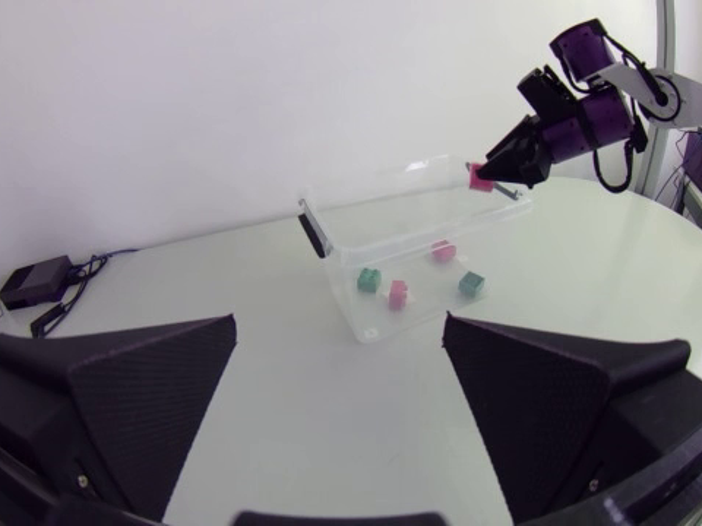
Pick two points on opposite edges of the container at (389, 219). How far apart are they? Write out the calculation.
True span ≈ 23.2 cm
Edges: (400, 168), (453, 308)
Span in pixels = √((453 − 400)² + (308 − 168)²) = 150 px
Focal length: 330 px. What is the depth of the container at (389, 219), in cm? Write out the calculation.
Distance = focal length × true span / span in pixels = 330 × 23.2 / 150 = 51.0 cm
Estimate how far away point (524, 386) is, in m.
0.060
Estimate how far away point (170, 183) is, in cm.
65.9
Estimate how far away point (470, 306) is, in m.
0.474
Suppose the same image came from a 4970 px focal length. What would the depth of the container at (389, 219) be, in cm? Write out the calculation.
Distance = focal length × true span / span in pixels = 4970 × 23.2 / 150 = 768.7 cm
